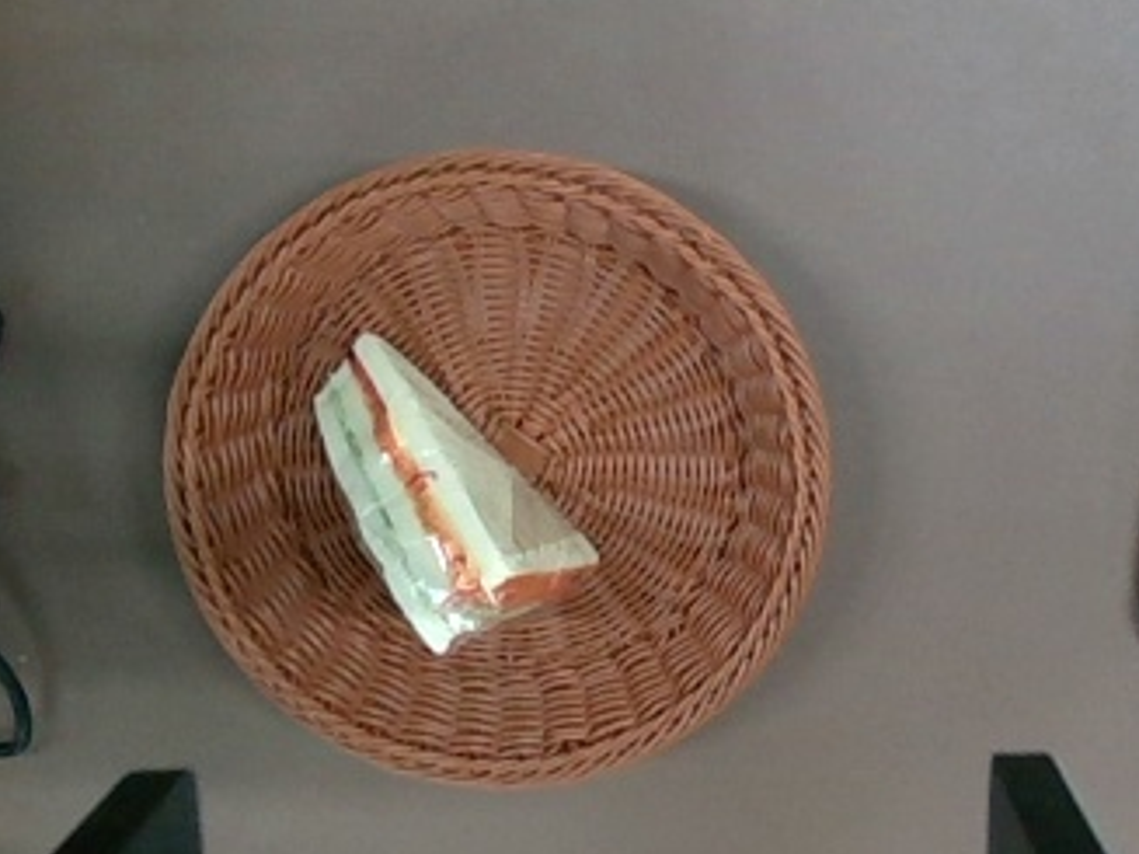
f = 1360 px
The breadth of the round reddish-brown wicker basket is about 29.1cm.
The straight-line distance between the triangular cream-bread sandwich near (444, 500) and the round reddish-brown wicker basket near (663, 294) is 14.3cm.
